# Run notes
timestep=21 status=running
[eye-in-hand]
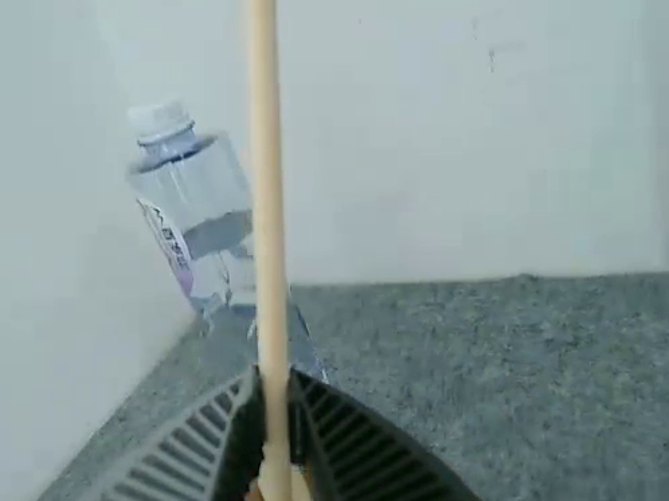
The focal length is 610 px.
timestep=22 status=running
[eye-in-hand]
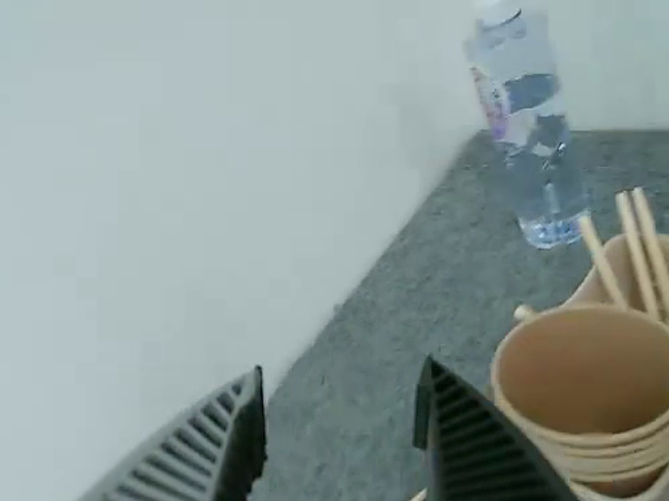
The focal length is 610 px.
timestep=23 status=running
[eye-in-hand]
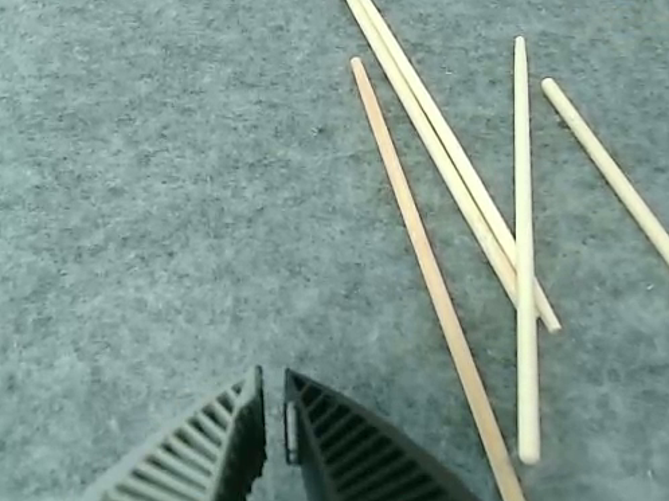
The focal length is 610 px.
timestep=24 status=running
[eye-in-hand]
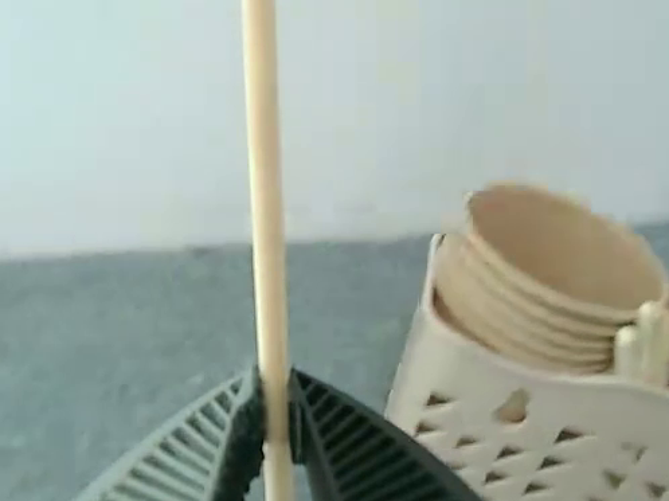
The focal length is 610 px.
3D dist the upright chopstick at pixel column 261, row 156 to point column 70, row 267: 15 in
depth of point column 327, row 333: 17 in
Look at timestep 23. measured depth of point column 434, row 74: 11 in
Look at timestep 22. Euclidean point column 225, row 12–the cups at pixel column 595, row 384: 16 in
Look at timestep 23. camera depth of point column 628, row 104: 10 in
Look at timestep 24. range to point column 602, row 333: 7 in
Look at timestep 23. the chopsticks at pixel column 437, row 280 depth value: 8 in
